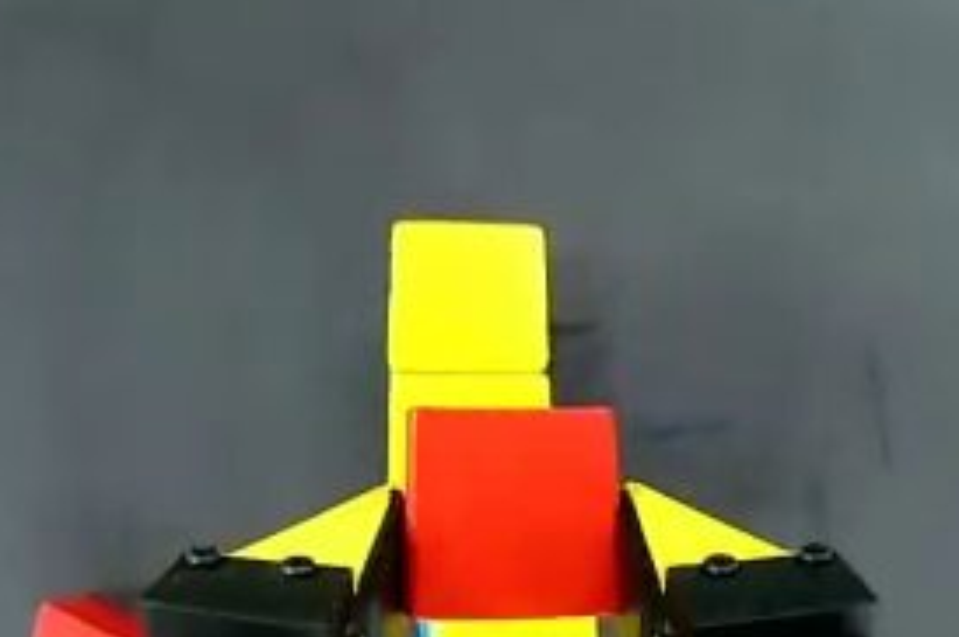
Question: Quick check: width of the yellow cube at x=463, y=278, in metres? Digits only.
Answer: 0.03

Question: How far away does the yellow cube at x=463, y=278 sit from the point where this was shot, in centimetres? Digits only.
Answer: 14

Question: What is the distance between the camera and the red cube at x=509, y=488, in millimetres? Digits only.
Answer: 110

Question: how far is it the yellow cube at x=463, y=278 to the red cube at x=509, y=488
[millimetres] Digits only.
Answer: 44

